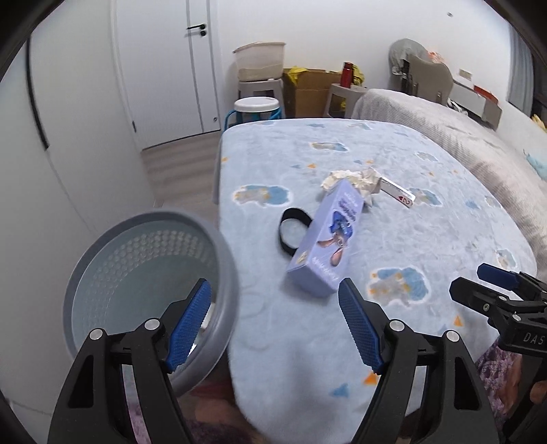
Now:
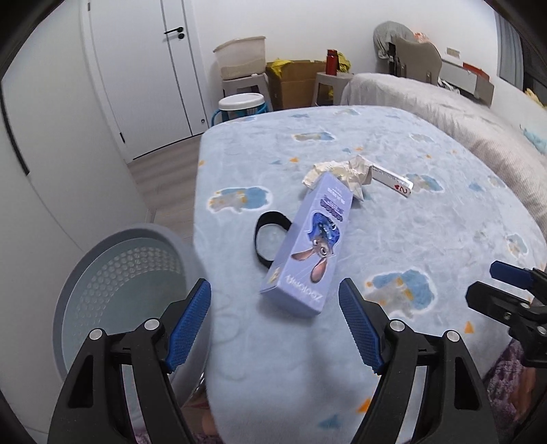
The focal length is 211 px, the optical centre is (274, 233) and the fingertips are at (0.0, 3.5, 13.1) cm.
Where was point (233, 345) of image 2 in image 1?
[257, 319]
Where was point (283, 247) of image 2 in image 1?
[306, 237]
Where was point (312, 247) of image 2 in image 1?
[333, 238]
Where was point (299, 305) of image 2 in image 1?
[321, 284]
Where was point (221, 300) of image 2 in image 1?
[247, 280]
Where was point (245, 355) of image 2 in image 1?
[268, 328]
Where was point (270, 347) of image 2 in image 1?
[291, 322]
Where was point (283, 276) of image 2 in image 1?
[311, 257]
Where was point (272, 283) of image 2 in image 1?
[300, 263]
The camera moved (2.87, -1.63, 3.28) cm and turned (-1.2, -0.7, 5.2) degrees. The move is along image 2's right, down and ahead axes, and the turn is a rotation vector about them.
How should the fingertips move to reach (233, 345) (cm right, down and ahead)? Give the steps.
In image 1: (257, 319)
Lens distortion: too large to triangulate
Depth by eye ≈ 16.0 cm
Right of the camera ≈ -3.5 cm
Down from the camera ≈ 9.6 cm
From the fingertips = (right, down, depth) - fingertips = (-3.5, 9.6, 16.0) - (0.0, 3.5, 13.1) = (-3.5, 6.1, 2.9) cm
Would the fingertips close on that exact spot? no
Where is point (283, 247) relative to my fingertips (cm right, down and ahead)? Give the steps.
In image 1: (306, 237)
Lens distortion: small
Corrected for the turn = (306, 237) rotated by (1.2, 0.7, -5.2) degrees = (309, 230)
Disparity in x = 309 - 283 = 26 px
Pixels from centre = 309 - 274 = 35 px
Depth = (focal length · move right - pixels from centre · move ahead) / disparity = (211 · 2.87 - 35 · 3.28) / 26 = (605.57 - 114.8) / 26 = 490.77 / 26 = 18.9 cm
Right of the camera = (x - centre x) · depth / focal length = (283 - 274) · 18.9 / 211 = 0.8 cm
Down from the camera = (y - centre y) · depth / focal length = (247 - 233) · 18.9 / 211 = 1.3 cm
From the fingertips = (right, down, depth) - fingertips = (0.8, 1.3, 18.9) - (0.0, 3.5, 13.1) = (0.8, -2.2, 5.8) cm
Would the fingertips close on that exact spot? no
